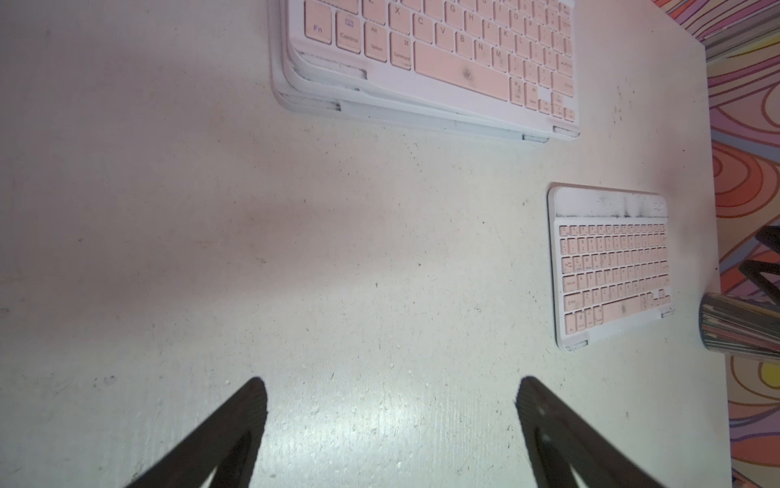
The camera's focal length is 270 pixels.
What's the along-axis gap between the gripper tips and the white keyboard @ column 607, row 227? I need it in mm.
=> 218 mm along the approach axis.
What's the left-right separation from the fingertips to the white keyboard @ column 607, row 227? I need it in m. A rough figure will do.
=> Roughly 0.25 m right.
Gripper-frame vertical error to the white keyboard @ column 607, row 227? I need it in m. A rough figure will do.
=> The gripper should go 0.04 m down.
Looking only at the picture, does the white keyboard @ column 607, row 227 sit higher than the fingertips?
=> Yes.
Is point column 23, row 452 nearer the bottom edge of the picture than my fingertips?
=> Yes.
